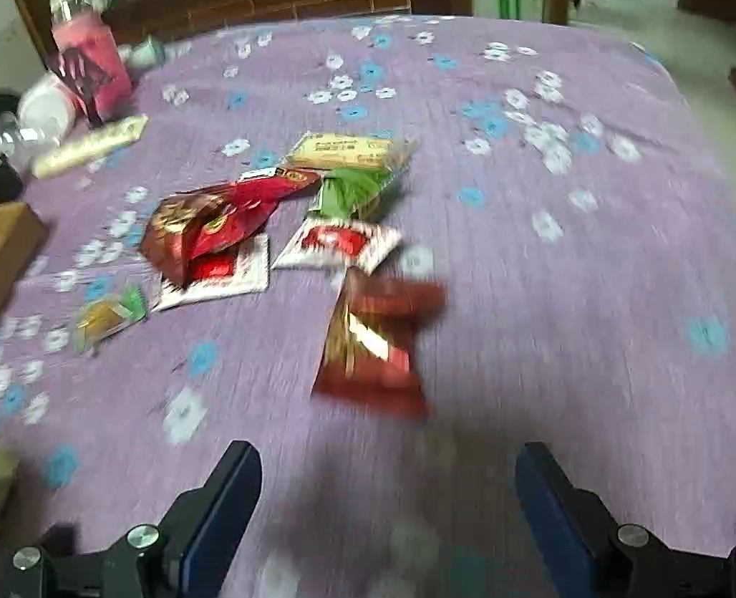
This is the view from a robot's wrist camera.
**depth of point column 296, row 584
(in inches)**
That's 5.7 in.

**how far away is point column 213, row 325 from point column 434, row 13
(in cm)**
Roughly 107.0 cm in a straight line.

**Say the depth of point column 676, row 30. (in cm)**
The depth is 245.1 cm.

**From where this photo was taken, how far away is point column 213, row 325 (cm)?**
Maybe 23.0 cm.

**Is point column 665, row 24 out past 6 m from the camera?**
no

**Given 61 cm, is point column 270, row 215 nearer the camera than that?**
yes

